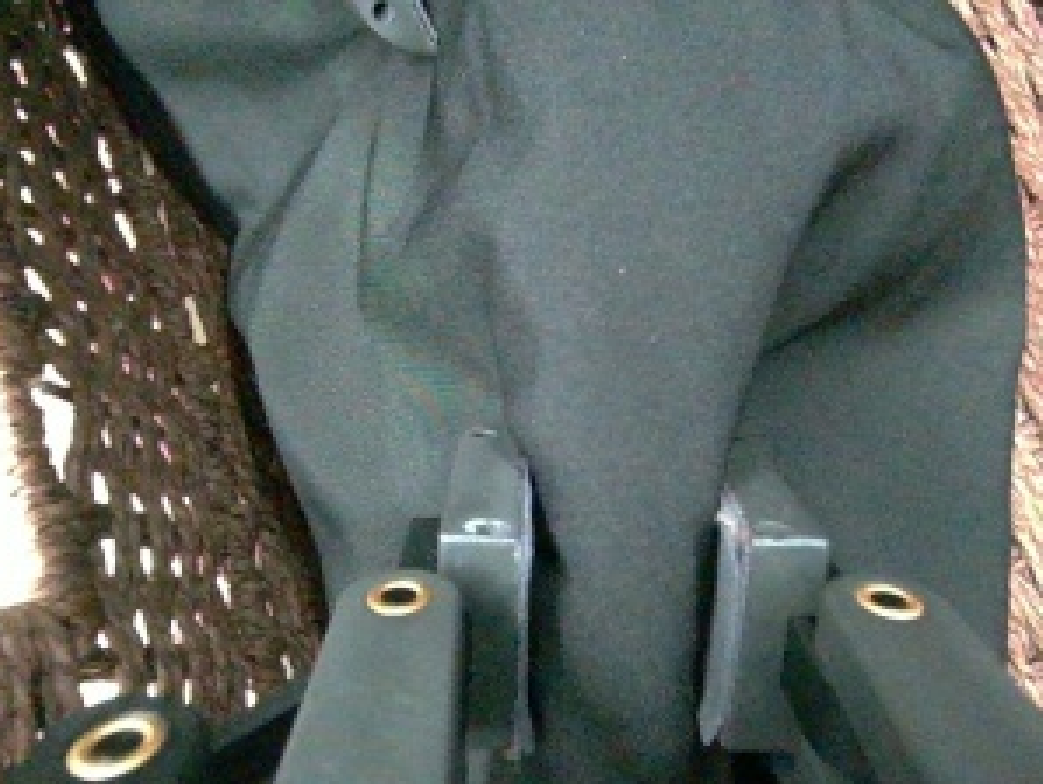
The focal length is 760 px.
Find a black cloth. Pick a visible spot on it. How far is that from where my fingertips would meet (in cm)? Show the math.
Where the fingertips would meet: at (584, 464), depth ≈ 11.2 cm
Black cloth: at (631, 236), depth ≈ 8.2 cm
Ahead = object depth − fingertip depth = 8.2 − 11.2 = -3.0 cm
Right of the fingertips ≈ 0.3 cm
Down from the fingertips ≈ -2.6 cm
Distance = √(ahead² + right² + down²) = √((-3.0)² + 0.3² + (-2.6)²) = 4.0 cm
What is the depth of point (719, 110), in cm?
8.3
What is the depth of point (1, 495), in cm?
12.4
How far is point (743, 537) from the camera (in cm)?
7.4
